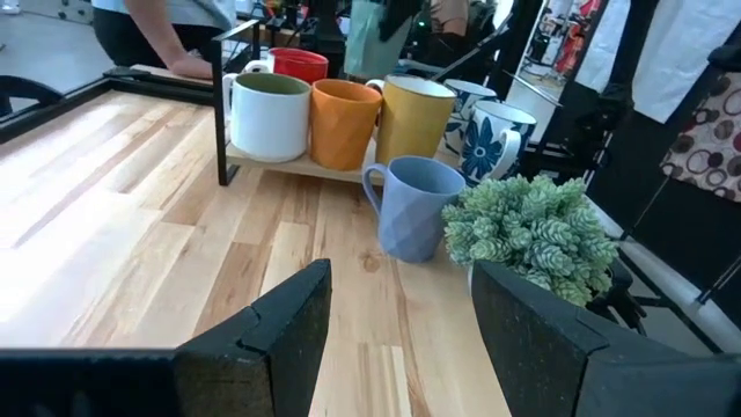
The orange mug at 345,102: how wide (mm)? Just the number.
Answer:
78
What's the depth to the yellow mug at 418,99 (mm)? Just the number.
Answer:
444
Estimate the camera's range to the orange mug at 345,102. (in mm) Just the number.
Answer:
441
Give me the range from the camera to the blue-grey mug at 410,202. (in mm) Just the number.
Answer:
393
Can you estimate how long the orange mug at 345,102 is (mm)? Just the number.
Answer:
121
